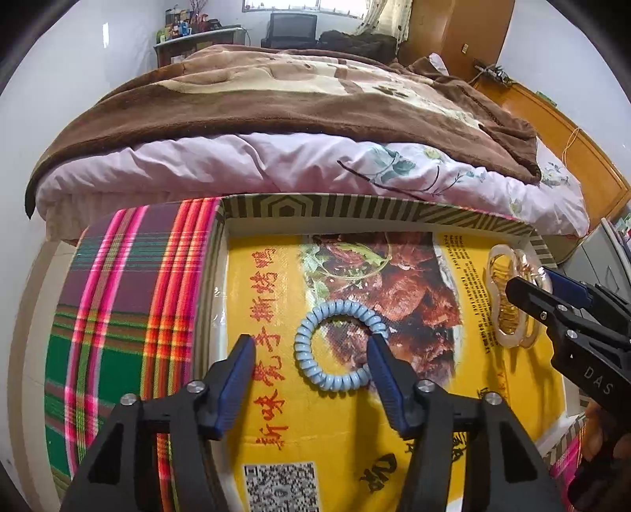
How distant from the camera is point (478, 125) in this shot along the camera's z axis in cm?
70.6

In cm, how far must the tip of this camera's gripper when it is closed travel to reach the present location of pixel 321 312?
1.7

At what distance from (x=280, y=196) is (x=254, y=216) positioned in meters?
0.023

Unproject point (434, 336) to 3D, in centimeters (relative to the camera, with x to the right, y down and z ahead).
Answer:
(8.1, 4.0, 14.4)

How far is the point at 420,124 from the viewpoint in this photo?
0.496 m

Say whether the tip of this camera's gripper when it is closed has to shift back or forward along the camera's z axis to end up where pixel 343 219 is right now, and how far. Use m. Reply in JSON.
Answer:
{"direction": "forward", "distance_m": 0.044}

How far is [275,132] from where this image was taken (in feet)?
1.159

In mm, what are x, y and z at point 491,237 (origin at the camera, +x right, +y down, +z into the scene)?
(189, -40, 202)

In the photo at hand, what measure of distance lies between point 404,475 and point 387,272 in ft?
0.447

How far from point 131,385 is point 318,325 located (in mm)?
126

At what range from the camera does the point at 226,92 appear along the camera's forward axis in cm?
43.6

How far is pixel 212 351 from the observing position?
0.117 metres

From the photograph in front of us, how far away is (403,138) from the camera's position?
0.400m

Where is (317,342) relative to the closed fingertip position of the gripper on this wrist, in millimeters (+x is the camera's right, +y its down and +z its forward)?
(3, 4, 5)

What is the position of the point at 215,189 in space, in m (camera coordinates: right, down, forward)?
(-0.152, -0.135, 0.341)

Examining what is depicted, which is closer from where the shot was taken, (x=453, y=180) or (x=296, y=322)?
(x=296, y=322)

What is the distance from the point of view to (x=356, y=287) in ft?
0.518

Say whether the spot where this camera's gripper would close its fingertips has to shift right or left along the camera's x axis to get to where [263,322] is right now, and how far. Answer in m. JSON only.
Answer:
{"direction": "left", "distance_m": 0.029}

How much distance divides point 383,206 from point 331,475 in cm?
17.8

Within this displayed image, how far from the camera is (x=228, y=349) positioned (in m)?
0.129

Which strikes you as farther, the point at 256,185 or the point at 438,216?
the point at 256,185

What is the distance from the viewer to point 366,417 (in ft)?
0.378

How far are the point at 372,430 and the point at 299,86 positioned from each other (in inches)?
28.65

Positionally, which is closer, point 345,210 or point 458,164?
point 345,210

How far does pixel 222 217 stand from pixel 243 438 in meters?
0.134

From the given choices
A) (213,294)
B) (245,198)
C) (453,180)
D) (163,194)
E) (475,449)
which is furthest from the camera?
(453,180)

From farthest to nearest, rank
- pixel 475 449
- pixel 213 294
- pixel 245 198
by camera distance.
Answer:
pixel 245 198, pixel 213 294, pixel 475 449
